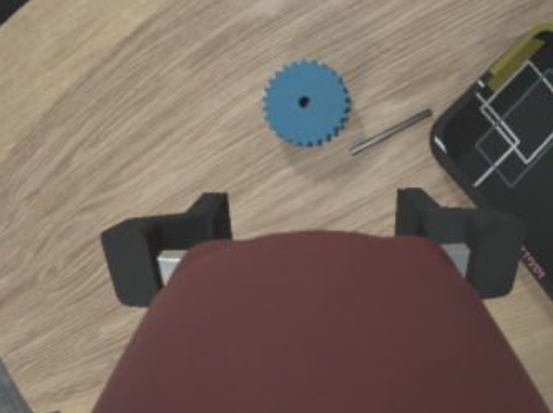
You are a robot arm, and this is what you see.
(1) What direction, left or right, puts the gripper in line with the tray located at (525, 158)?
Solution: Right.
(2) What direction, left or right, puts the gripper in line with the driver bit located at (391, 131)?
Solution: Right.
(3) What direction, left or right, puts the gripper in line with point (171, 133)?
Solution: Left.
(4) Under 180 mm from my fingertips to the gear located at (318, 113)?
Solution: Yes.
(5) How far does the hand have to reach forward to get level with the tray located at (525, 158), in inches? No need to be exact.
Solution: 2 in.
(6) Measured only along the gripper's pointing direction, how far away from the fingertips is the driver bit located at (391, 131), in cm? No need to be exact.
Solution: 7 cm.
